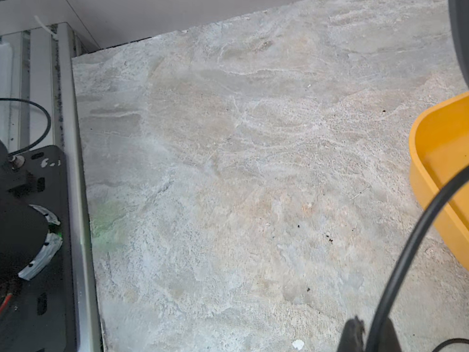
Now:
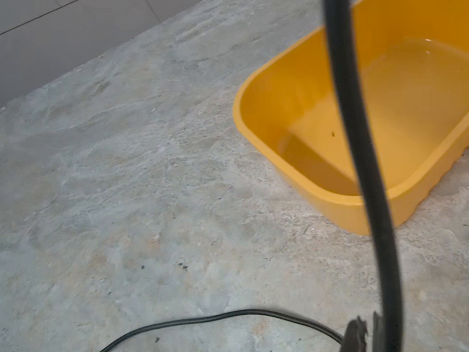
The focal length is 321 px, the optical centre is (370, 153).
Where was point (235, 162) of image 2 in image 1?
[375, 165]
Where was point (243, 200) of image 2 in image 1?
[379, 202]
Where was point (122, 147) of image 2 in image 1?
[284, 111]
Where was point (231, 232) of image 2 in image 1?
[368, 226]
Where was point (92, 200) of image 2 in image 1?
[259, 150]
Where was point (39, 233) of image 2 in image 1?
[218, 162]
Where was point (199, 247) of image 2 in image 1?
[342, 227]
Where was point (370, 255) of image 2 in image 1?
out of view
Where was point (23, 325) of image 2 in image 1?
[208, 235]
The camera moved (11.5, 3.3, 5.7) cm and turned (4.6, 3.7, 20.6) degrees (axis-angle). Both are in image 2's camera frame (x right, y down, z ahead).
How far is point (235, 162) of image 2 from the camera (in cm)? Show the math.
Same point in image 1: (375, 165)
Lens distortion: small
Without the rotation = (375, 165) rotated by (-4.6, -3.7, -20.6) degrees = (363, 192)
Parallax in x = 363 − 235 = 128 px
Pixels from centre = 363 − 370 = -7 px
Depth = (focal length × move right − pixels from centre × move ahead) / parallax = (321 × 11.5 − (-7) × 5.7) / 128 = (3691.5 − (-39.9)) / 128 = 3731.4 / 128 = 29.2 cm
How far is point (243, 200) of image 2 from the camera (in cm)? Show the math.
Same point in image 1: (379, 202)
Lens distortion: small
Without the rotation = (379, 202) rotated by (-4.6, -3.7, -20.6) degrees = (380, 225)
Parallax in x = 380 − 243 = 137 px
Pixels from centre = 380 − 370 = 10 px
Depth = (focal length × move right − pixels from centre × move ahead) / parallax = (321 × 11.5 − 10 × 5.7) / 137 = (3691.5 − 57) / 137 = 3634.5 / 137 = 26.5 cm
